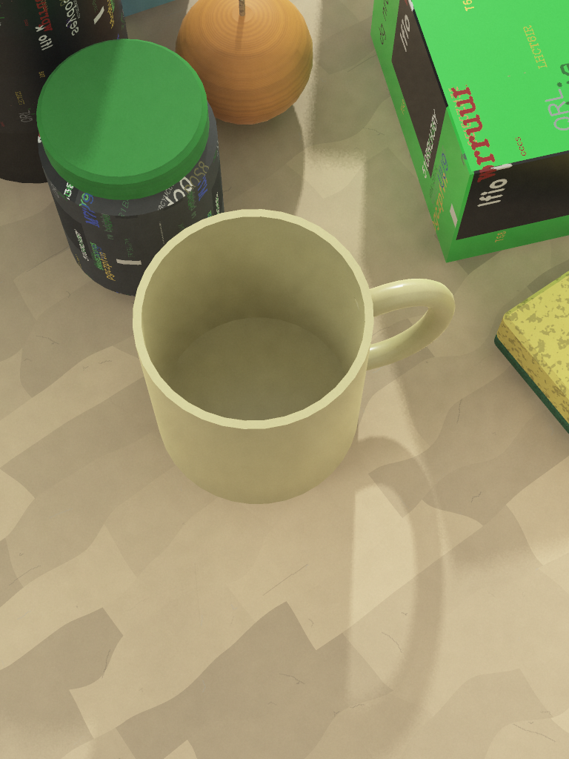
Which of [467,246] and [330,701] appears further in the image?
[467,246]

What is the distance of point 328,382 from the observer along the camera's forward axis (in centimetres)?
51.0

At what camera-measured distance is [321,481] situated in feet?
1.63

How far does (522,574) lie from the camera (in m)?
0.48

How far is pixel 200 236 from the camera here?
17.43 inches

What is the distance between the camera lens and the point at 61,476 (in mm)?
499

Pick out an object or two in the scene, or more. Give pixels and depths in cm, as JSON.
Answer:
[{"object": "jar", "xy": [127, 155], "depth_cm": 44.4}]

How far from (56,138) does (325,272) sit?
0.11m

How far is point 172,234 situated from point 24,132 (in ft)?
0.28

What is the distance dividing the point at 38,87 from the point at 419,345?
179 millimetres

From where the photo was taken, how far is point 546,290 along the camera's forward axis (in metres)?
0.50

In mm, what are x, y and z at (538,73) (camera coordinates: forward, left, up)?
(482, -98, 119)

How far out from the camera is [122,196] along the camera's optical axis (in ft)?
1.48

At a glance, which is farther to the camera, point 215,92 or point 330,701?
point 215,92

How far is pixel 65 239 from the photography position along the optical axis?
0.54 metres

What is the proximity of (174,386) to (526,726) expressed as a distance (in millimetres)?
190

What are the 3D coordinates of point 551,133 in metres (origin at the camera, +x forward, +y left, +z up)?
(0.472, -0.101, 0.093)
